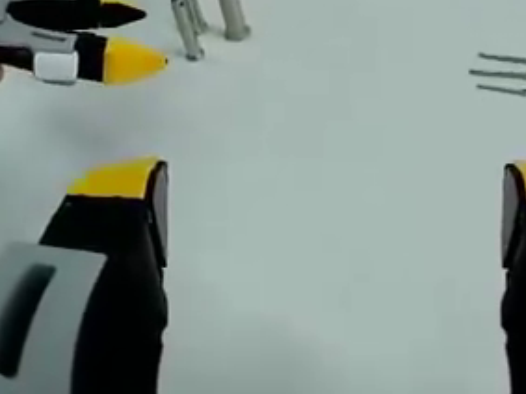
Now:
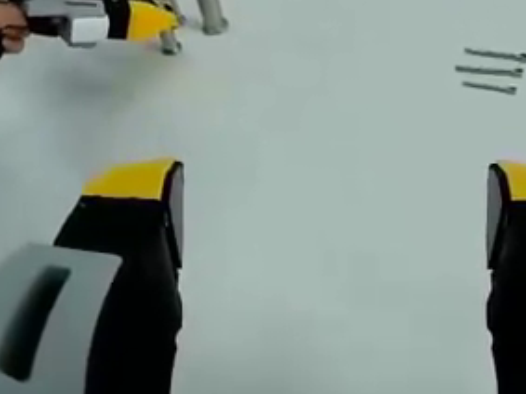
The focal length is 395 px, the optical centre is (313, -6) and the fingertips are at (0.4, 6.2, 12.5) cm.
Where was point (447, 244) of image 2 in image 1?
[458, 248]
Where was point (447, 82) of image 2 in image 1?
[460, 87]
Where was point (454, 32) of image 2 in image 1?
[467, 38]
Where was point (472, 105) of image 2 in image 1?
[485, 108]
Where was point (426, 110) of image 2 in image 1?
[441, 113]
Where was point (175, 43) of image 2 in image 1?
[198, 50]
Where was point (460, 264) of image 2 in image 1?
[474, 264]
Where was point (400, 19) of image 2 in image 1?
[416, 26]
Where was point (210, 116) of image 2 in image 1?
[232, 119]
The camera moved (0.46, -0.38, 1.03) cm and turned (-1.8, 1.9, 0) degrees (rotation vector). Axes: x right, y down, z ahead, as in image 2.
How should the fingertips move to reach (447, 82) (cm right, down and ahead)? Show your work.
In image 1: (460, 87)
Lens distortion: too large to triangulate
Depth ≈ 26.7 cm
Right of the camera ≈ 9.5 cm
Down from the camera ≈ 6.3 cm
From the fingertips = (right, down, depth) − fingertips = (9.5, 6.3, 26.7) − (0.4, 6.2, 12.5) = (9.1, 0.1, 14.2) cm
Between the fingers? no
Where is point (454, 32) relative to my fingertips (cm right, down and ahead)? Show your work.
In image 1: (467, 38)
Lens distortion: small
Corrected for the turn = (467, 38) rotated by (1.8, -1.9, 0) degrees = (452, 25)
Disparity in y = 25 − 32 = -7 px, too small to triangulate
Depth ≈ 31.9 cm
Right of the camera ≈ 11.9 cm
Down from the camera ≈ 3.3 cm
From the fingertips = (right, down, depth) − fingertips = (11.9, 3.3, 31.9) − (0.4, 6.2, 12.5) = (11.5, -2.9, 19.4) cm
Between the fingers? no
